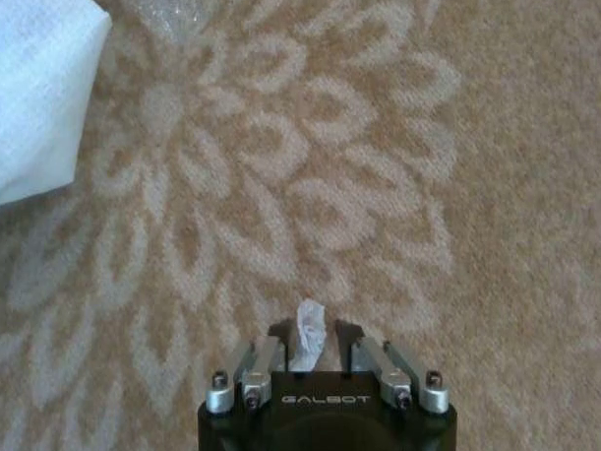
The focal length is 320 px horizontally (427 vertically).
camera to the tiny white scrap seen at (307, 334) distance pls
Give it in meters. About 0.208 meters from the camera.
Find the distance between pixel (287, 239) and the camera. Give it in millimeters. 232 millimeters.
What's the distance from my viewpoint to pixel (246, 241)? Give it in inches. Close to 9.1 inches.
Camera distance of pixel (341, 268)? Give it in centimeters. Maybe 22.7 centimeters.
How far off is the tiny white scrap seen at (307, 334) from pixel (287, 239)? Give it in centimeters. They're about 5.3 centimeters apart.
